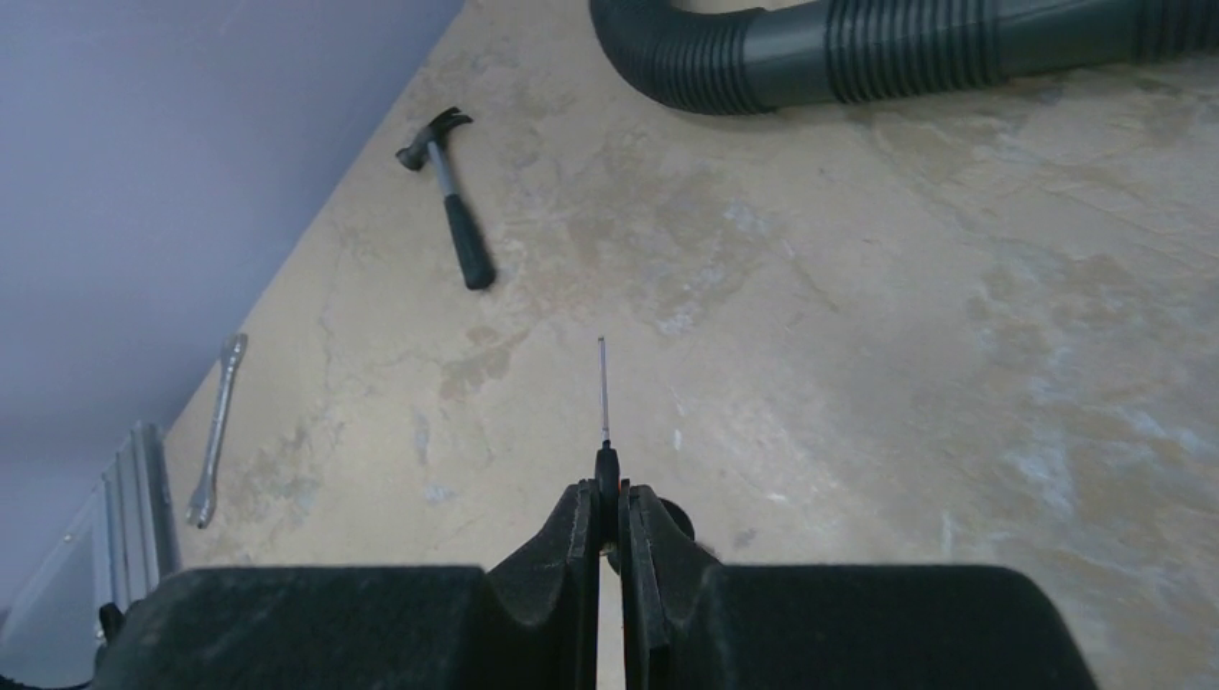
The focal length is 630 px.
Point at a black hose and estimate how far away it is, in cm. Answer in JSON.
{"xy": [848, 51], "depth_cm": 25.0}
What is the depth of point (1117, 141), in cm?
22.0
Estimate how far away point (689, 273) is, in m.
0.308
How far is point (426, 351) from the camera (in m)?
0.406
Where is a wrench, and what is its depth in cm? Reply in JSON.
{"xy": [200, 511], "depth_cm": 50.5}
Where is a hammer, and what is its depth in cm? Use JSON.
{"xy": [424, 150], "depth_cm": 46.9}
